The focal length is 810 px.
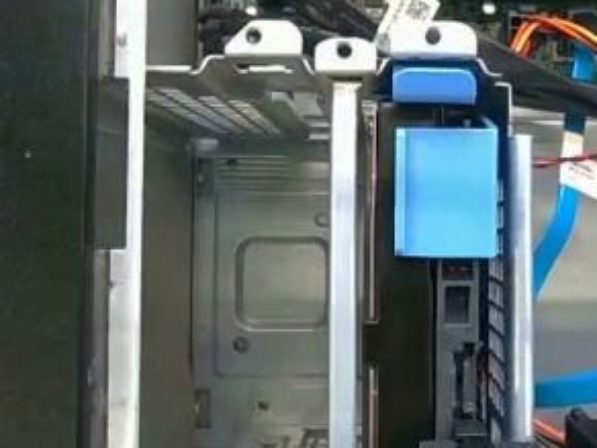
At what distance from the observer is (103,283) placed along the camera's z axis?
0.157 m

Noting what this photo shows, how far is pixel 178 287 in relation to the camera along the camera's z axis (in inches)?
11.74

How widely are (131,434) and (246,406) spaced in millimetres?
166

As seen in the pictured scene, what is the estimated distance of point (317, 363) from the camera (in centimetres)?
32.0

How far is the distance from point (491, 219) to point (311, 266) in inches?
6.45

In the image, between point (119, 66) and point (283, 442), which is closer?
point (119, 66)

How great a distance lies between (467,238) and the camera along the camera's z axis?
6.36 inches

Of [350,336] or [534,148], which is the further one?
[534,148]

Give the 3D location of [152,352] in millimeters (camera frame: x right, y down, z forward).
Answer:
(-43, 38, 256)

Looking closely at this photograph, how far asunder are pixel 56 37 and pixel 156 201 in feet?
0.394

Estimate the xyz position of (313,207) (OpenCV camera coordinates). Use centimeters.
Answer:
(0.7, -0.7, 31.9)

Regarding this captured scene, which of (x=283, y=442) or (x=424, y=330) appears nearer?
(x=424, y=330)

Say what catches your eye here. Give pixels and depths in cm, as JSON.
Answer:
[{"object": "disk", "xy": [438, 281], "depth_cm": 16.8}]

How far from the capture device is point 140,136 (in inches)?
6.22

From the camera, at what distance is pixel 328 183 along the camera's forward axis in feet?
1.042

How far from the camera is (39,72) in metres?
0.151

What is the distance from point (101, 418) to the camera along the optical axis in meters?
0.157

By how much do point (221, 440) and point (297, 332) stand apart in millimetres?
49
